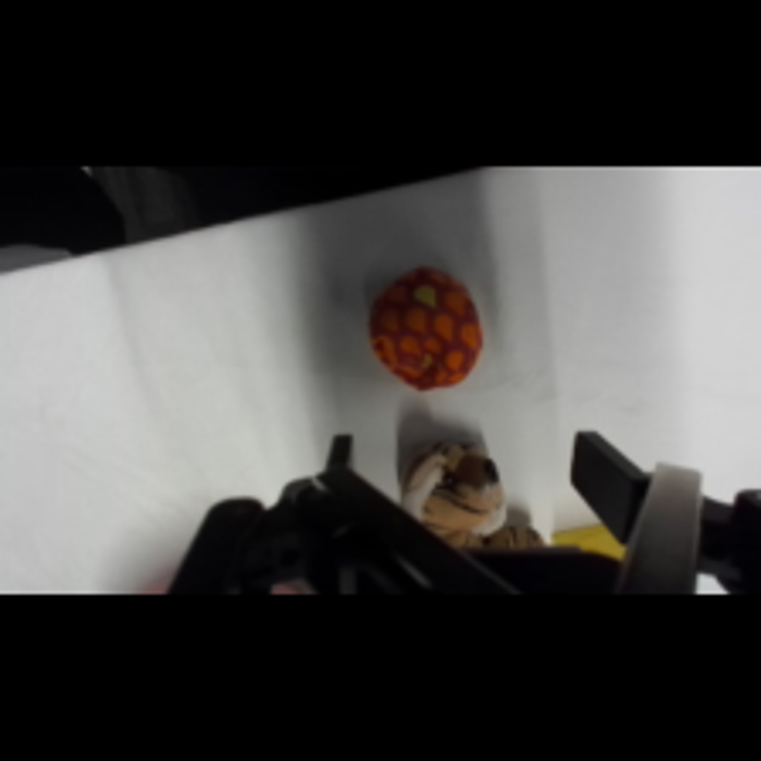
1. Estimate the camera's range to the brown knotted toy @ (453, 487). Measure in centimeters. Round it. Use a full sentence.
Along the camera's viewing axis, the brown knotted toy @ (453, 487) is 23 cm out.
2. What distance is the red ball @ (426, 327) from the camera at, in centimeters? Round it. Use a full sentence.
The red ball @ (426, 327) is at a depth of 22 cm.
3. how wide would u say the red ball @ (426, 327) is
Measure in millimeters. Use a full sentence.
The true width of the red ball @ (426, 327) is 60 mm.
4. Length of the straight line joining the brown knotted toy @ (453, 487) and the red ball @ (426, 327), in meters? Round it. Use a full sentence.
distance from the brown knotted toy @ (453, 487) to the red ball @ (426, 327) is roughly 0.09 m
